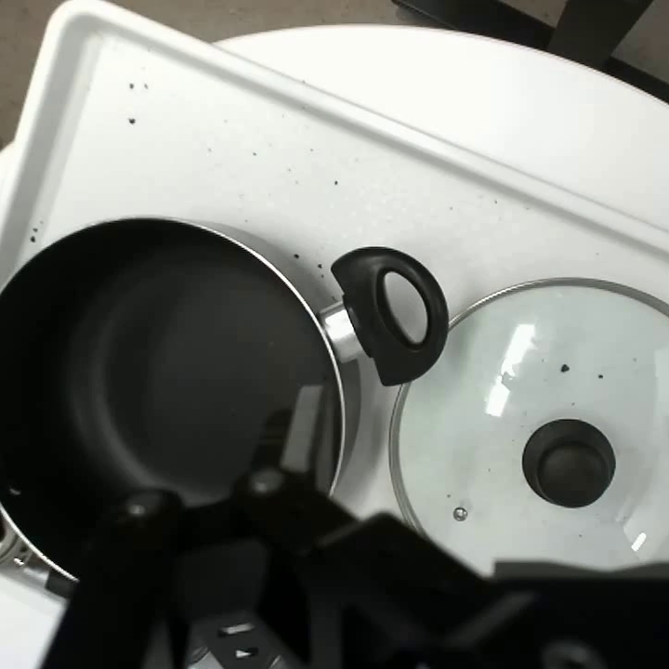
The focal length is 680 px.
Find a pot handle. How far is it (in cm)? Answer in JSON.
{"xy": [404, 359], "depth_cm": 39.2}
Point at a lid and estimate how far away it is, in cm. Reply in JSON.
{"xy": [548, 426], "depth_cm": 46.4}
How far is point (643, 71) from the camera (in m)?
1.147
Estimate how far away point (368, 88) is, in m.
0.481
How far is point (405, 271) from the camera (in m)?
0.380
